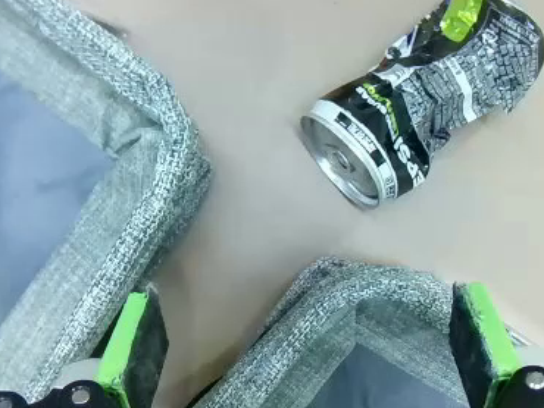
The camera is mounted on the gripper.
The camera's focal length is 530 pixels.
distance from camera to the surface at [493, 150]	27.6 cm.
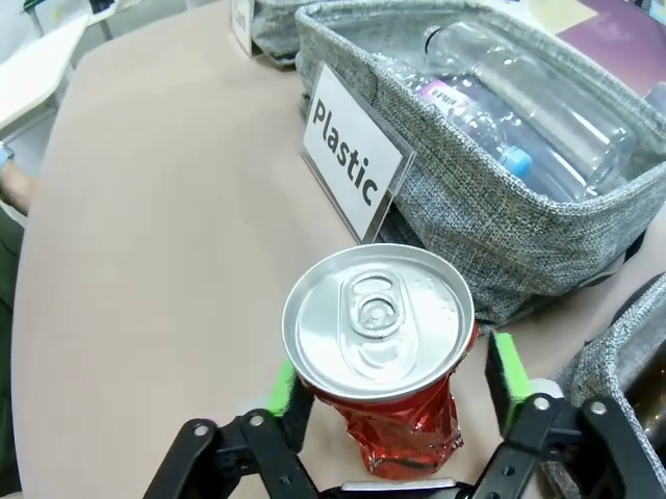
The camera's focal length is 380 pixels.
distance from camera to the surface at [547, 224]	13.6 cm.
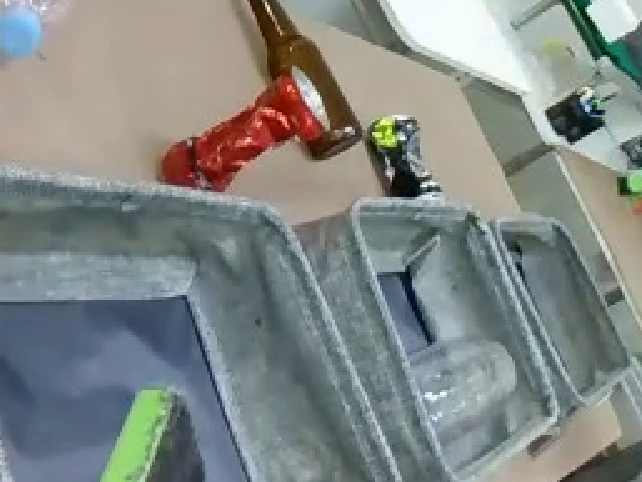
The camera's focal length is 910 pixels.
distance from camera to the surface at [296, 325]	58.2 cm.
